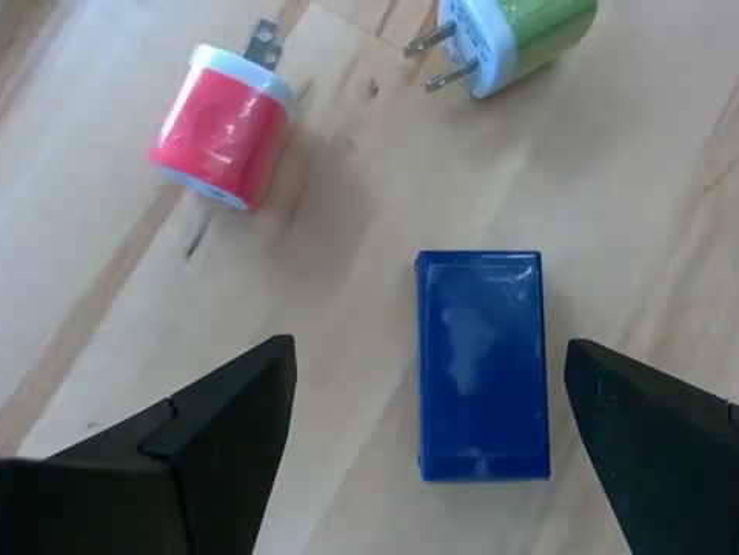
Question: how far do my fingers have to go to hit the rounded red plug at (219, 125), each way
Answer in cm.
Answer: 5.2 cm to the left, 4.9 cm up and 3.5 cm forward

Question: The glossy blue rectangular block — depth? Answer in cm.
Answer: 12.7 cm

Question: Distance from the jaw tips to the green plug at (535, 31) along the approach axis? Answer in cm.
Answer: 5.2 cm

